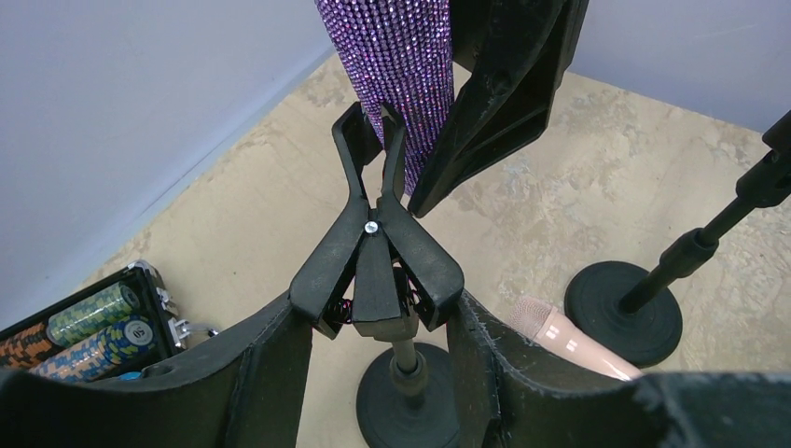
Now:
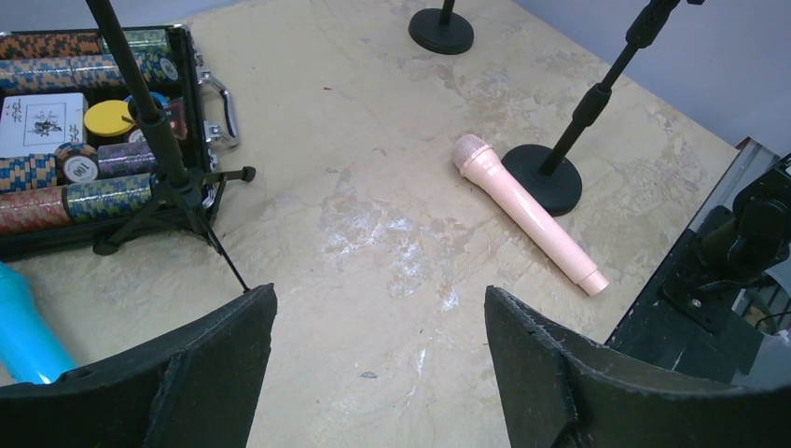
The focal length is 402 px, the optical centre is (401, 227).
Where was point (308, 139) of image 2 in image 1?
[327, 361]
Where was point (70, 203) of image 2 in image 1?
out of view
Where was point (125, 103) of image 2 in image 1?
hidden
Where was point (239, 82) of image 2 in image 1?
[224, 301]
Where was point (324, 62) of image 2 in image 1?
[311, 230]
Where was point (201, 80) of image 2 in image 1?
[179, 340]
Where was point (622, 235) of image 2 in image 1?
[754, 358]
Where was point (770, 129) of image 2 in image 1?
out of view
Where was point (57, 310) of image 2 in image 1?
out of view
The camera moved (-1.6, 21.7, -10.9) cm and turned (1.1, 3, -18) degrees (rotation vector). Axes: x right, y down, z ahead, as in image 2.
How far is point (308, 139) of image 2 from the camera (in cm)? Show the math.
Same point in image 1: (327, 361)
Lens distortion: small
Corrected for the turn = (327, 361) rotated by (-1.1, -3, 18) degrees = (265, 338)
Parallax in y = 338 - 139 = 199 px
Pixels from centre = 338 - 227 = 111 px
Depth = (focal length * move down - pixels from centre * move ahead) / parallax = (402 * 21.7 - 111 * (-10.9)) / 199 = (8723.4 - (-1209.9)) / 199 = 9933.3 / 199 = 49.9 cm
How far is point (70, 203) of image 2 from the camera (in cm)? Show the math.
Same point in image 1: out of view, so can't triangulate
Depth: about 35.4 cm
